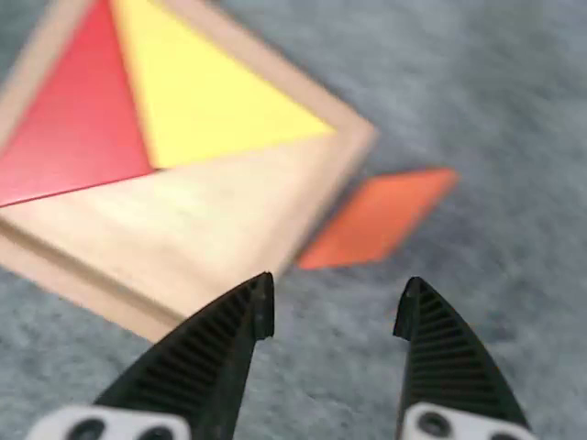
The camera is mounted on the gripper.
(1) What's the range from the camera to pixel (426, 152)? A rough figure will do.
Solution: 7 inches
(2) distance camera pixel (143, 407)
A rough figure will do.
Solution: 3 inches
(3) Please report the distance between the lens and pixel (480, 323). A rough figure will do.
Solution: 8 inches
